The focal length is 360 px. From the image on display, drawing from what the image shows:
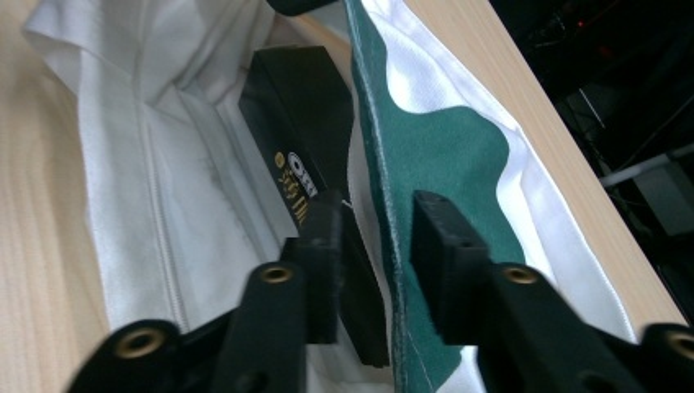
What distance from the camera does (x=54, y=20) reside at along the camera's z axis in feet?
0.543

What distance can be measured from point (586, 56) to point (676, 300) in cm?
120.5

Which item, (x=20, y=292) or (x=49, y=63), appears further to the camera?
(x=49, y=63)

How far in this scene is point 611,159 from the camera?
173.1cm

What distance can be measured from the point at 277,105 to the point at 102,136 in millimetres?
84

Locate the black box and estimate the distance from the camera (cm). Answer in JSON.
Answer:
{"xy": [306, 138], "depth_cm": 18.9}

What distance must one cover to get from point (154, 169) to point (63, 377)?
0.097 m

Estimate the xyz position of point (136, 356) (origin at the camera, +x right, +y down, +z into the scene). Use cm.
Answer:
(-3.2, 2.4, 5.4)

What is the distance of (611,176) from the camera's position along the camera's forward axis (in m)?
1.457

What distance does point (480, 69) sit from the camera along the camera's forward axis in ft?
1.378

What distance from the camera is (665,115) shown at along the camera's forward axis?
1.503m

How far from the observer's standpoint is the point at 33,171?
0.576 ft

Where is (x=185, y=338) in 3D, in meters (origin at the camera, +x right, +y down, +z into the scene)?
(-0.028, 0.025, 0.063)

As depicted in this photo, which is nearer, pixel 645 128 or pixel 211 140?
pixel 211 140

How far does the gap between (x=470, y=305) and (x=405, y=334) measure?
2.8 cm

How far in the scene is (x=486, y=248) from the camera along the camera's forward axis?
0.074 metres

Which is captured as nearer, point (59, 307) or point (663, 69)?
point (59, 307)

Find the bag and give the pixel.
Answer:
[442, 156]

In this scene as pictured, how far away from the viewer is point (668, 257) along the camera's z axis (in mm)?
935
